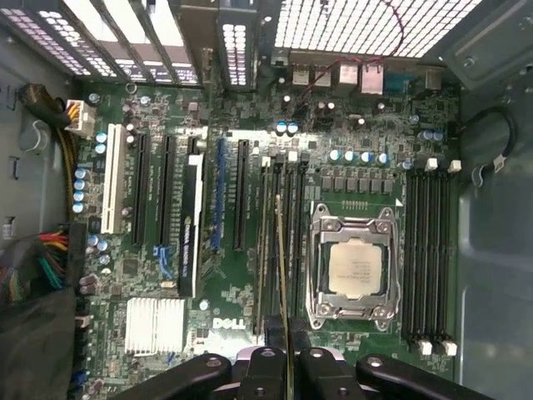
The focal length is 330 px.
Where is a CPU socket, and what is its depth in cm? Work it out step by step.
Position in the image: (352, 283)
Endpoints: (351, 319), (354, 218)
Span in the image = √((354 − 351)² + (319 − 218)²) = 101 px
Actual span ≈ 8.3 cm
Depth = focal length × actual span / span in the image = 330 × 8.3 / 101 = 27.1 cm
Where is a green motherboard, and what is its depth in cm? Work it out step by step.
Position in the image: (343, 160)
Endpoints: (91, 242), (405, 243)
Span in the image = √((405 − 91)² + (243 − 242)²) = 314 px
Actual span ≈ 25.6 cm
Depth = focal length × actual span / span in the image = 330 × 25.6 / 314 = 26.9 cm
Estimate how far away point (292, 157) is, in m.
0.258
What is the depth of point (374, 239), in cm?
27.1
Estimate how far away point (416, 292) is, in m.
0.274
